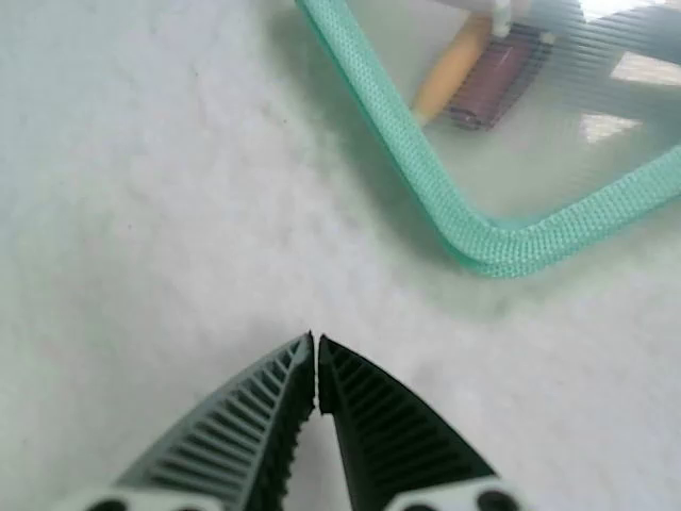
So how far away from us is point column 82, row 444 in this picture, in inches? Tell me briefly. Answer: Looking through the camera, point column 82, row 444 is about 6.3 in away.
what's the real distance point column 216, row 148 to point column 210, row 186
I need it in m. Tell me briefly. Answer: Going straight from point column 216, row 148 to point column 210, row 186 covers 0.014 m.
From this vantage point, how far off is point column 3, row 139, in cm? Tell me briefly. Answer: In this image, the depth of point column 3, row 139 is roughly 18.5 cm.
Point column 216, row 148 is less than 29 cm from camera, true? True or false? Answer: true
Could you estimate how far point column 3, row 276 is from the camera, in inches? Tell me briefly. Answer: In this image, the depth of point column 3, row 276 is roughly 6.9 in.
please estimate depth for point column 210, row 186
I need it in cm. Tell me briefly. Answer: Measured from the camera, point column 210, row 186 is 16.3 cm away.
